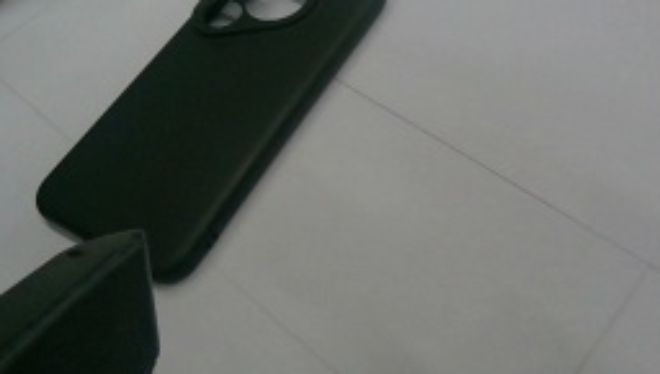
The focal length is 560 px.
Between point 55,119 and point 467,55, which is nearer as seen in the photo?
point 467,55

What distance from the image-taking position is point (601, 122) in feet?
0.682

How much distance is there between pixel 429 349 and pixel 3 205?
0.611 feet

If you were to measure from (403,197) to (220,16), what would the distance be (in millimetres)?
127

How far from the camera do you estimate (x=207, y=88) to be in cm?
24.1

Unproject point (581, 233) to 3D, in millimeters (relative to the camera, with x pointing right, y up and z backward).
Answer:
(87, -16, -187)

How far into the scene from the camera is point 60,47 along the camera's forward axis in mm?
289

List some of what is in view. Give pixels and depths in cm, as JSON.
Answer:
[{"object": "case", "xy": [212, 107], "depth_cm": 23.5}]

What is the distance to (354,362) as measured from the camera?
18.1cm

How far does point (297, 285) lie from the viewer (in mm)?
199

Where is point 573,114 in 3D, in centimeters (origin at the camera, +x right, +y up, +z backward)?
(9.5, 2.8, -21.2)

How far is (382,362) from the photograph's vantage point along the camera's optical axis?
17.9 centimetres

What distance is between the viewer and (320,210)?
213 millimetres

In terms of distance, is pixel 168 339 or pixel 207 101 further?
pixel 207 101

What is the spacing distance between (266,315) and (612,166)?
13.6 cm

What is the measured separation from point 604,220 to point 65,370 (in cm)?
17.5

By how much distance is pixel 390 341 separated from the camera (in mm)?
182
